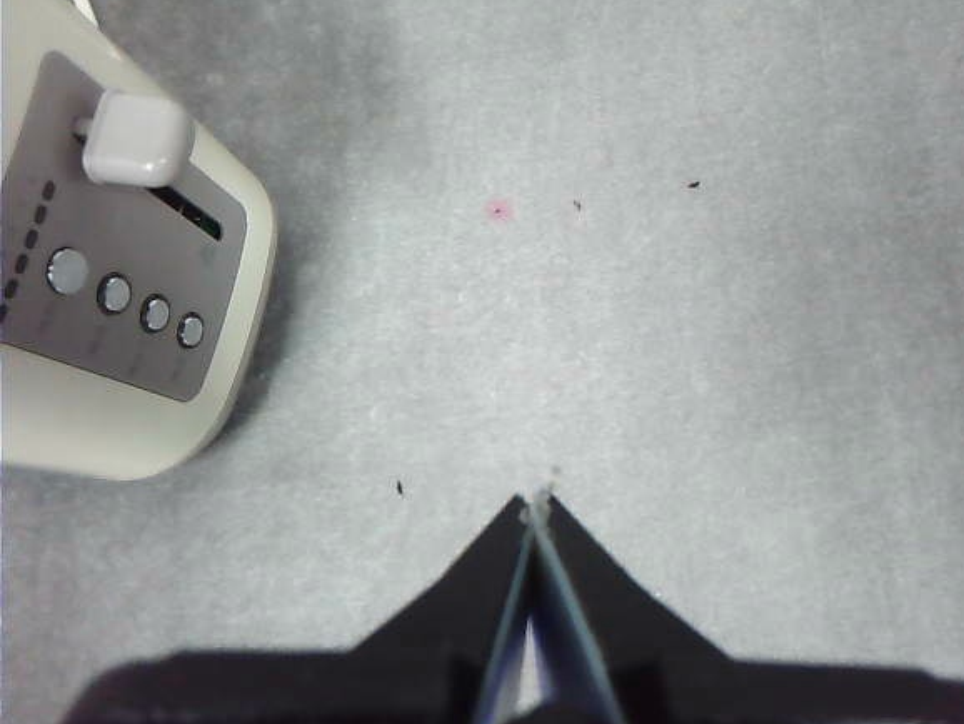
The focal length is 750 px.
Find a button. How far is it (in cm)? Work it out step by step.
Location: (69, 267)
Endpoints: (67, 249), (67, 294)
Size in the image = 294 - 249 = 45 px
Real size ≈ 1.3 cm
Distance = focal length × real size / size in the image = 750 × 1.3 / 45 = 21.7 cm
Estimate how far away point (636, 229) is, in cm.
33.4
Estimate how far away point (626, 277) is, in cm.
33.0
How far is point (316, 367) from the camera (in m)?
0.340
